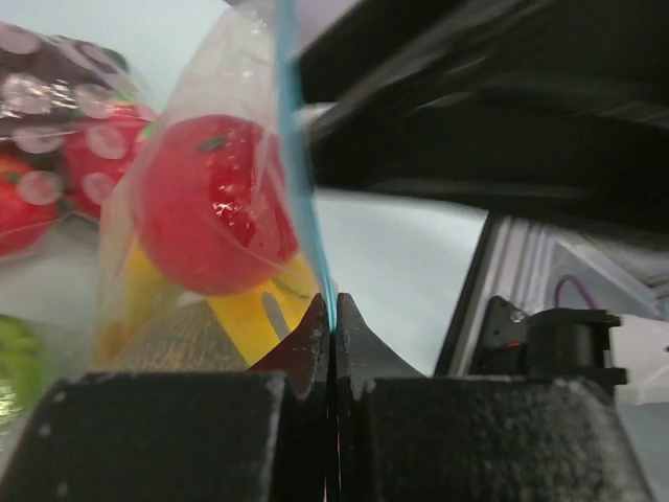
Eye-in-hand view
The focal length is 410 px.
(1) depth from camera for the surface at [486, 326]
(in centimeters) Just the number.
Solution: 47.7
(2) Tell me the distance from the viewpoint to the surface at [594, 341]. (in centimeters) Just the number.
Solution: 34.2
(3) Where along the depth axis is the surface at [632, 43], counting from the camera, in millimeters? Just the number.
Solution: 84
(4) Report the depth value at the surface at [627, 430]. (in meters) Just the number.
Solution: 0.507
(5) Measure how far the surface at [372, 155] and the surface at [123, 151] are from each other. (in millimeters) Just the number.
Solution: 263
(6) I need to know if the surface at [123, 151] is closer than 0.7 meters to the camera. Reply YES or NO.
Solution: YES
